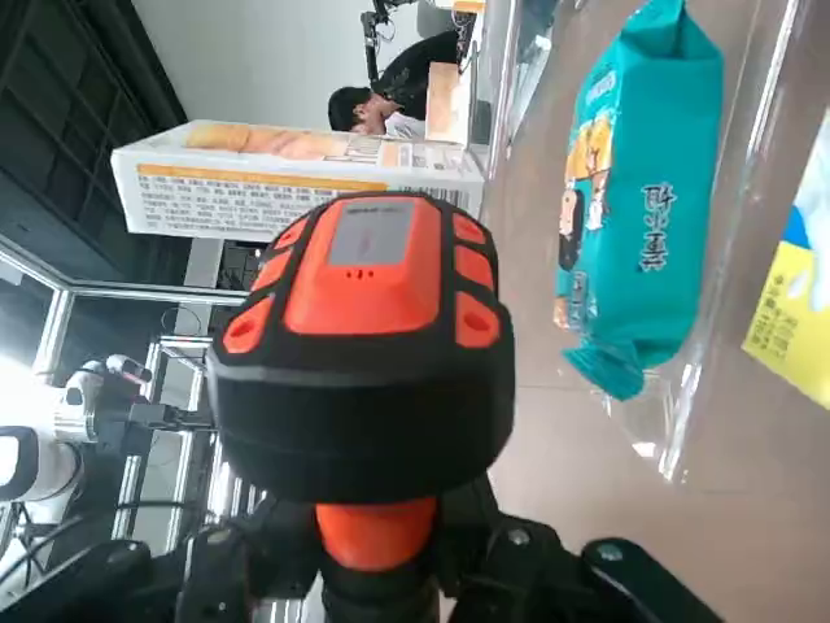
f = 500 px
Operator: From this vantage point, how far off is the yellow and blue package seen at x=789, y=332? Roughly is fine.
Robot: roughly 5 inches
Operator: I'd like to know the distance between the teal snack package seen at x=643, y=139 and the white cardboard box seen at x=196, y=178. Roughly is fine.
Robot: roughly 7 inches
